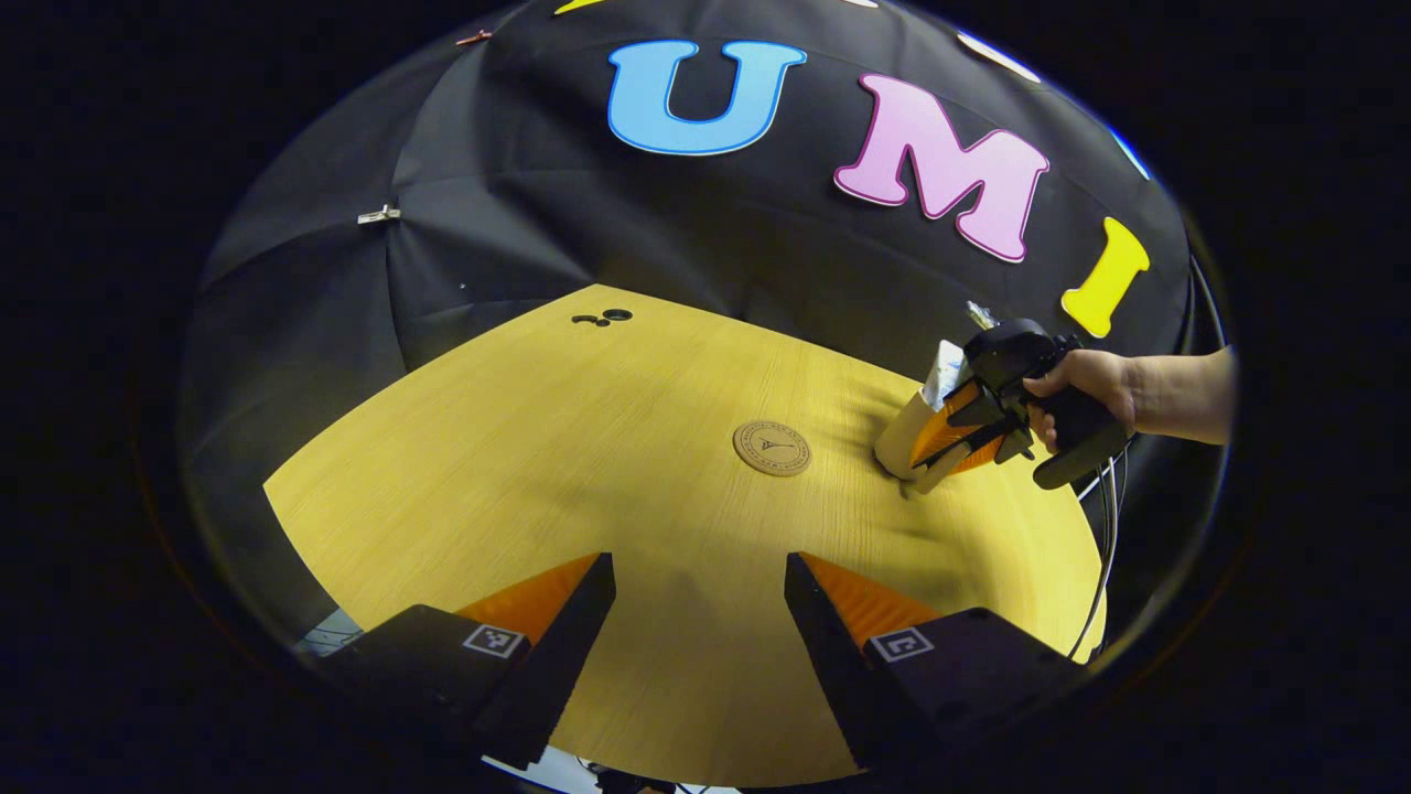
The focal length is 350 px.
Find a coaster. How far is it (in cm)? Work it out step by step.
Location: (773, 448)
Edge pixels: (733, 435), (810, 461)
Apparent size = sqrt((810 - 733)^2 + (461 - 435)^2) = 81 px
True size ≈ 9.1 cm
Depth = focal length * true size / apparent size = 350 * 9.1 / 81 = 39.3 cm
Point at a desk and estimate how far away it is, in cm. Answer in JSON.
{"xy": [618, 464], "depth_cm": 31.5}
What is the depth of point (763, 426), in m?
0.404
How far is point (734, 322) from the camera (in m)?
0.661
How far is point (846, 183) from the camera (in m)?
0.411
